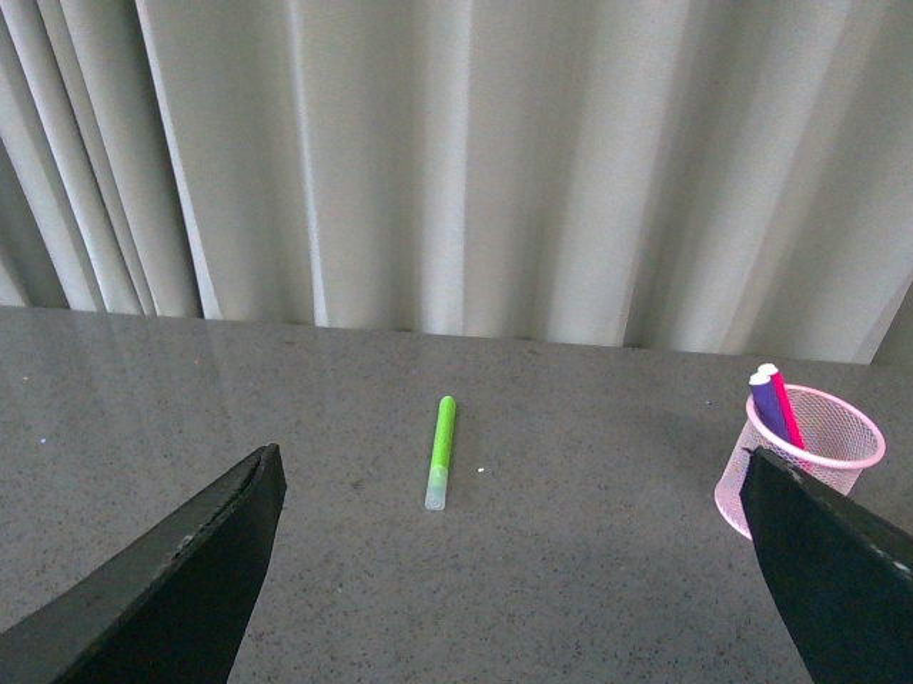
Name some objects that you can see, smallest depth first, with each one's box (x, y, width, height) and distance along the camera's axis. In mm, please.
1. blue marker: [749, 373, 41, 70]; 401 mm
2. red marker: [758, 363, 47, 87]; 405 mm
3. pink mesh pen holder: [715, 385, 171, 154]; 430 mm
4. green marker: [425, 396, 31, 114]; 455 mm
5. white curtain: [0, 0, 913, 363]; 590 mm

